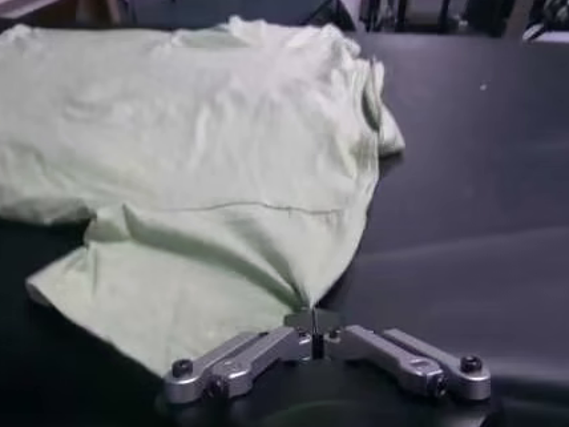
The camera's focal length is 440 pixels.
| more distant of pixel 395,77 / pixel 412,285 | pixel 395,77 |
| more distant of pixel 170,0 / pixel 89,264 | pixel 170,0 |
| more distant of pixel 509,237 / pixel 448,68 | pixel 448,68 |
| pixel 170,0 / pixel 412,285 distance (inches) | 181.5 |
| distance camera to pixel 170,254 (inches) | 11.3 |
